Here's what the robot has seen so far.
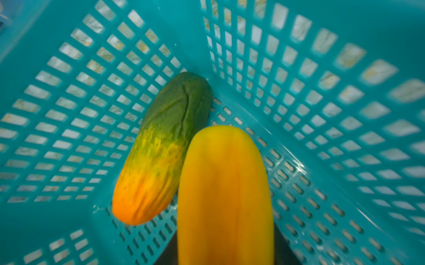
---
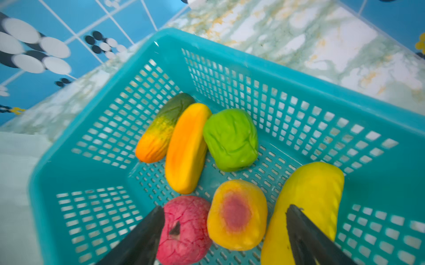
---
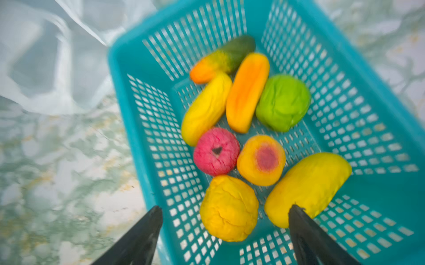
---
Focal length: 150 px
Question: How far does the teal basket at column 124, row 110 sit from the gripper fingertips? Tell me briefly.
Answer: approx 16.1 centimeters

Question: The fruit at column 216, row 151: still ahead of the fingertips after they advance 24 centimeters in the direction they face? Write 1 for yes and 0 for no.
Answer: 0

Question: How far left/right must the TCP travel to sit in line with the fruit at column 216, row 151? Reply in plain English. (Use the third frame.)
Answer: For the fruit at column 216, row 151: 0.8 centimeters to the left.

